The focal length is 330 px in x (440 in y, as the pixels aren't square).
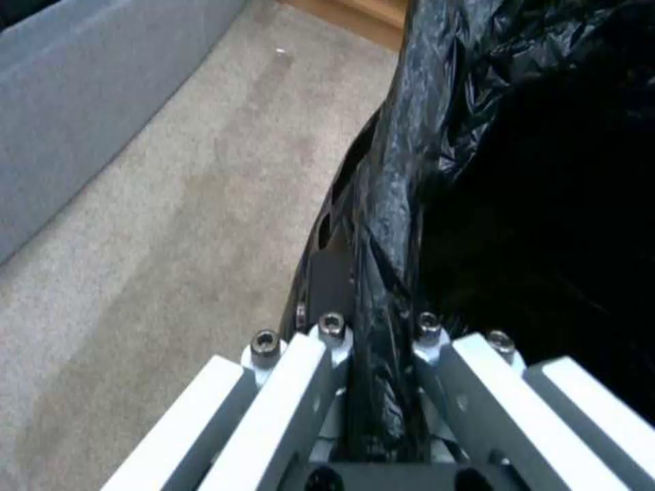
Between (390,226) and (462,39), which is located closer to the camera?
(390,226)

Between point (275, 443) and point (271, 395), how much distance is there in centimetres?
1.1

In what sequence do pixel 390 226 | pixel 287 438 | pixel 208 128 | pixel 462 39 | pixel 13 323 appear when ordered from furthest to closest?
pixel 208 128, pixel 13 323, pixel 462 39, pixel 390 226, pixel 287 438

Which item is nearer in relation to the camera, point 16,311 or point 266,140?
point 16,311

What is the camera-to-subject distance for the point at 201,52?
72.6cm

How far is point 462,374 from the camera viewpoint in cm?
8.4

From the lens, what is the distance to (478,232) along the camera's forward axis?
0.227 m

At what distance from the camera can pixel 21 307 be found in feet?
1.392

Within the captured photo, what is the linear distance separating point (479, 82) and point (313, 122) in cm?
60.5

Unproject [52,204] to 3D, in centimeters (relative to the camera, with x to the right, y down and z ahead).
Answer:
(-39.8, -4.4, 47.6)

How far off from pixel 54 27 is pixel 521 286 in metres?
0.568

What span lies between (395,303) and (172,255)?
0.477 meters

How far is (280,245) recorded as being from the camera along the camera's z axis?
0.550 m

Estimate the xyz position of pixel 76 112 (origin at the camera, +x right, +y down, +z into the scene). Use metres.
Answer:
(-0.359, -0.142, 0.470)

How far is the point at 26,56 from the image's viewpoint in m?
0.393

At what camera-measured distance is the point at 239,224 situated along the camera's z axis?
1.819 feet

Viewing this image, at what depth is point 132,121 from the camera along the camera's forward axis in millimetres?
579

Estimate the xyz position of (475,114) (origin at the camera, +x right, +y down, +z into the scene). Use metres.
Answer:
(0.063, -0.042, 0.143)

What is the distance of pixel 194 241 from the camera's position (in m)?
0.521

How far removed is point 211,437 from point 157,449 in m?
0.011

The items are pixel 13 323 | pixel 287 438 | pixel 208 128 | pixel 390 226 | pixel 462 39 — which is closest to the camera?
pixel 287 438

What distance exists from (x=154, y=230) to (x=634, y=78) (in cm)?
55.0

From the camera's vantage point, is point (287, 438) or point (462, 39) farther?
point (462, 39)
